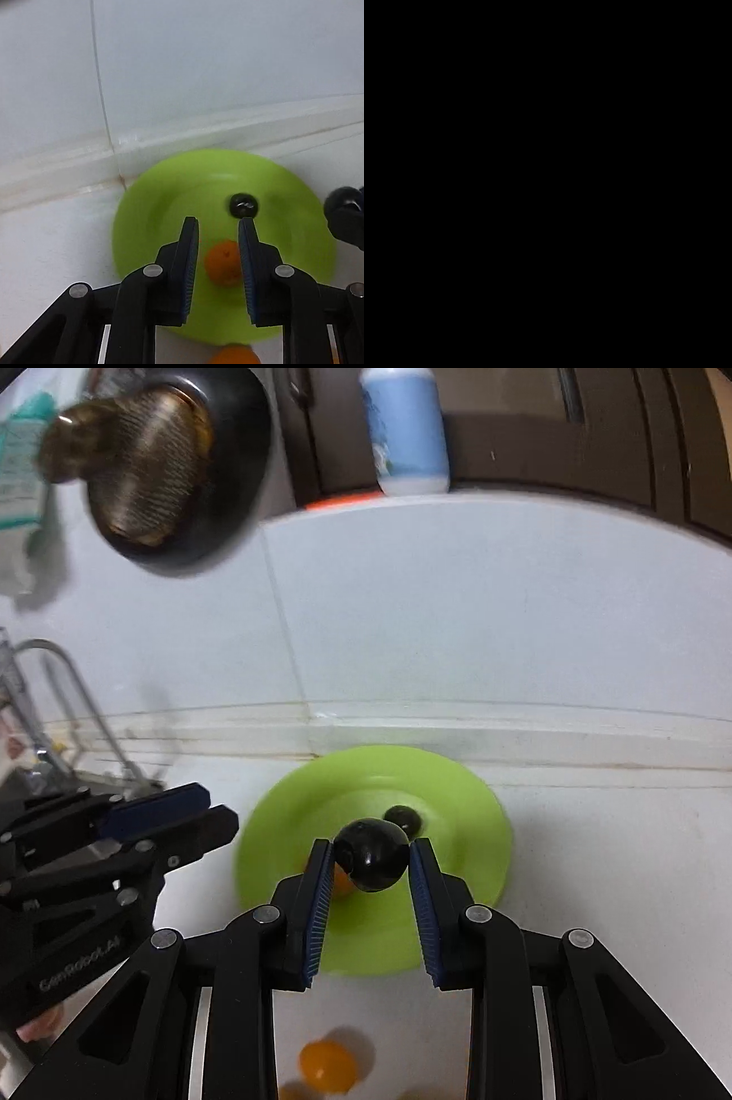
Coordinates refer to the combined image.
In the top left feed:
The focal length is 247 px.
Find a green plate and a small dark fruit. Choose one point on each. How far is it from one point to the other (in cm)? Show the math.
Green plate: pixel (181, 194), depth ≈ 26.4 cm
Small dark fruit: pixel (243, 205), depth ≈ 23.7 cm
Difference in the image plane ≈ 6.5 cm
Depth difference = 26.4 - 23.7 = 2.7 cm
Straight-line distance = sqrt(difference in the image plane^2 + depth difference^2) = sqrt(6.5^2 + 2.7^2) = 7.0 cm
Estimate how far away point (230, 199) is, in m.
0.24
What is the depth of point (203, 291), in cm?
18.9
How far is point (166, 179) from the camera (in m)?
0.27
